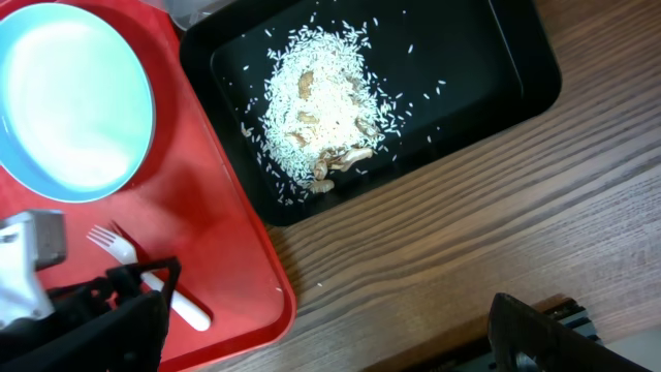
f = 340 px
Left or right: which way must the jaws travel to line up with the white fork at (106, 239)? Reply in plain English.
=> In the photo, the white fork at (106, 239) is found to the left of the gripper.
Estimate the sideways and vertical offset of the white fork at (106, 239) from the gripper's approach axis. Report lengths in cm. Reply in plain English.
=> To line the gripper up with the white fork at (106, 239) in its own frame, it should move 23.7 cm to the left and 12.9 cm down.
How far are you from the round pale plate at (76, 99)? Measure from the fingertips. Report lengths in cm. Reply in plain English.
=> The straight-line distance between the gripper tips and the round pale plate at (76, 99) is 36.3 cm.
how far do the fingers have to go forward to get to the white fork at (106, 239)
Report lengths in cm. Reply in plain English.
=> The forward offset of the white fork at (106, 239) from the gripper's fingertips along the gripper's axis is 22.6 cm.
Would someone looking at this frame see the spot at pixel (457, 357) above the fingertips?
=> No.
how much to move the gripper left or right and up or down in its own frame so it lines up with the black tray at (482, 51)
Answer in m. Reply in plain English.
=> To line the gripper up with the black tray at (482, 51) in its own frame, it should move 0.133 m to the right and 0.057 m up.
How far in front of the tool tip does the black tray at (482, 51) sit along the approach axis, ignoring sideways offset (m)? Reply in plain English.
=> The forward offset of the black tray at (482, 51) from the gripper's fingertips along the gripper's axis is 0.240 m.
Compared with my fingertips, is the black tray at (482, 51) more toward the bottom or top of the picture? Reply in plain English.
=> The black tray at (482, 51) is nearer the top of the picture than the fingertips.
